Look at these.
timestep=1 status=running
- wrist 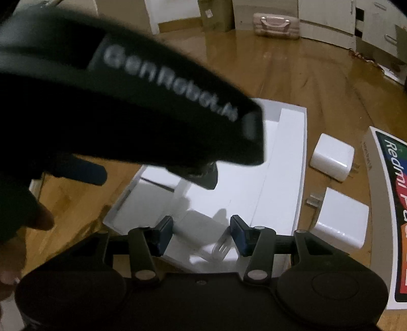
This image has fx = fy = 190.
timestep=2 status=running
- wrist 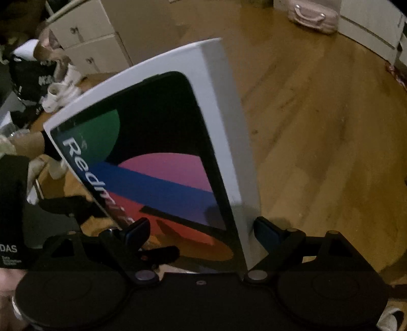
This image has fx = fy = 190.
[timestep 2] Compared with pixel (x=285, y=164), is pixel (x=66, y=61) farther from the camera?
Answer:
Yep
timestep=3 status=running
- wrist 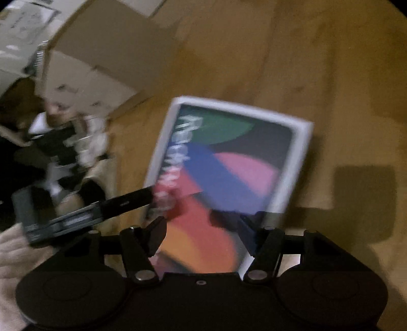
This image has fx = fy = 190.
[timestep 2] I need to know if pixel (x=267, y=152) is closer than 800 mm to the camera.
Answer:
Yep
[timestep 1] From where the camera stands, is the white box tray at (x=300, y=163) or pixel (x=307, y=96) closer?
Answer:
The white box tray at (x=300, y=163)
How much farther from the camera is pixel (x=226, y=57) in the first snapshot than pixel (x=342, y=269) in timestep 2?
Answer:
486 mm
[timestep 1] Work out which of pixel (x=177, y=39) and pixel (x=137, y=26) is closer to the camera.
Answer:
Pixel (x=137, y=26)
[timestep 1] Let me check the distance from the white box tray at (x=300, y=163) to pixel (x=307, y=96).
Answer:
238 mm
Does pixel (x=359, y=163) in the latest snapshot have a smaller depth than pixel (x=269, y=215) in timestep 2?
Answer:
Yep
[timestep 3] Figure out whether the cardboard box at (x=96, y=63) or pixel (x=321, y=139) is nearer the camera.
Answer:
Pixel (x=321, y=139)
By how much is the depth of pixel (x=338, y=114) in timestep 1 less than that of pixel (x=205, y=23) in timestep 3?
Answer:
191 mm
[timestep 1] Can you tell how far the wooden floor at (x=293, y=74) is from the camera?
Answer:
426 mm
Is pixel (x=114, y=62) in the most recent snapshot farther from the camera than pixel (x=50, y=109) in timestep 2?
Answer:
Nope
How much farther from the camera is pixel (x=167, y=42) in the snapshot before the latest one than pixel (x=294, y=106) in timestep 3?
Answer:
372 mm
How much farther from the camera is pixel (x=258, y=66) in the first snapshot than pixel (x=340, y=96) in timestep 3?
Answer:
259 mm
